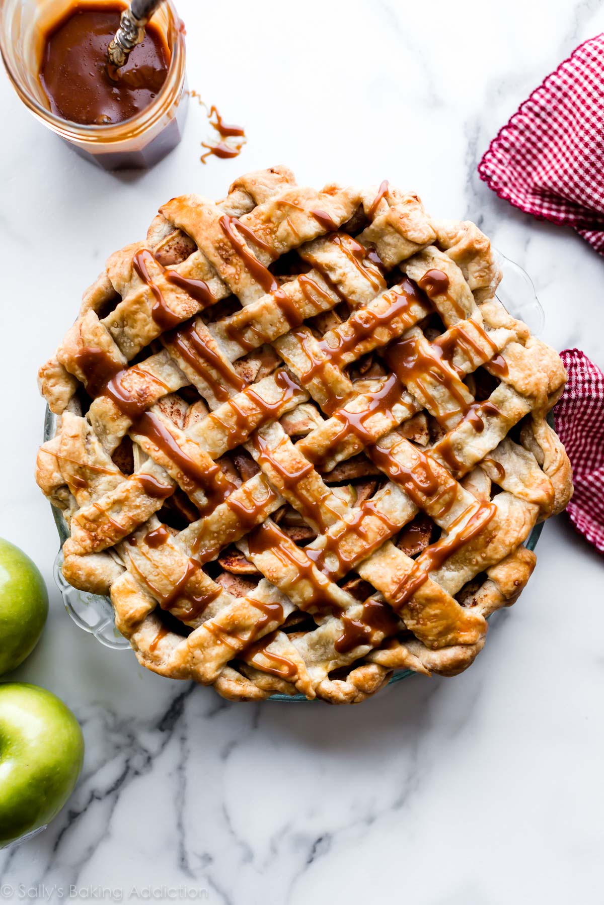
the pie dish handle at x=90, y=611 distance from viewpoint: 57.2 cm
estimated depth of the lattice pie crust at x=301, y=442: 52.8 cm
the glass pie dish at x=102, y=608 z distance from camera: 56.9 cm
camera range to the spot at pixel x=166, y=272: 52.9 cm
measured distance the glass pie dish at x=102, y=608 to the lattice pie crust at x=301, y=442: 13.6 cm
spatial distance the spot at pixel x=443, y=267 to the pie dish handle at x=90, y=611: 24.4 cm
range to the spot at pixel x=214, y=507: 52.6 cm
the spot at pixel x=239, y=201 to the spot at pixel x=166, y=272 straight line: 5.1 cm
